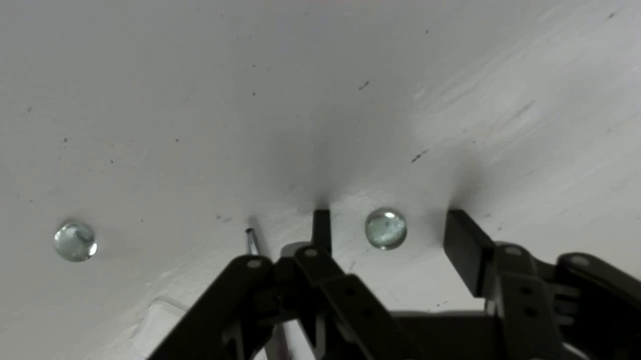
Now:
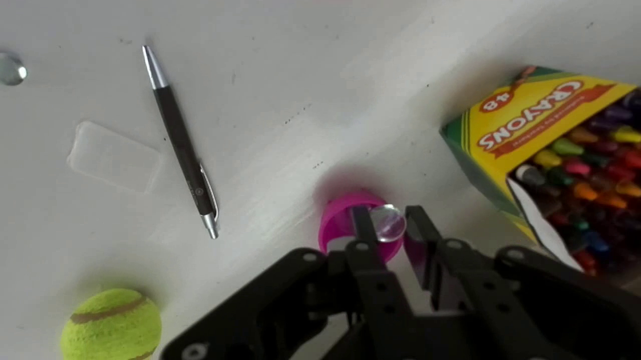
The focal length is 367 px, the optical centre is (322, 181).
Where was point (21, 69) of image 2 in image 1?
[92, 246]
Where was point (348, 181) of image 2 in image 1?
out of view
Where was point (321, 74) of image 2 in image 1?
hidden
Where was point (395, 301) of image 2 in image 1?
on the gripper
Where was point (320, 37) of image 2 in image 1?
hidden
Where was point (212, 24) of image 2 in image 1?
[336, 206]
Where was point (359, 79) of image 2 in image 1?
hidden
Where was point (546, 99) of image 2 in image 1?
out of view
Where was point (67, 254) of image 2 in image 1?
out of view
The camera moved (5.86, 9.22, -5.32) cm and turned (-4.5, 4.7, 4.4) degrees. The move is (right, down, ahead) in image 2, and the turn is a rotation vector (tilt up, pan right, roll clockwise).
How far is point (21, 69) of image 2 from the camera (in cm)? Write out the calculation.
Same point in image 1: (92, 246)
Lens distortion: small
With the camera's turn undone = (92, 246) rotated by (4.5, -4.7, -4.4) degrees = (56, 239)
Shift in y = 239 - 69 = 170 px
Pixels from centre = 239 - 181 = 58 px
Depth = (focal length * move down - pixels from centre * move ahead) / shift = (367 * 9.22 - 58 * (-5.32)) / 170 = (3383.74 - (-308.56)) / 170 = 3692.3 / 170 = 21.7 cm
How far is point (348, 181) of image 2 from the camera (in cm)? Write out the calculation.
Same point in image 1: out of view, so can't triangulate
Estimated depth ~ 27.3 cm
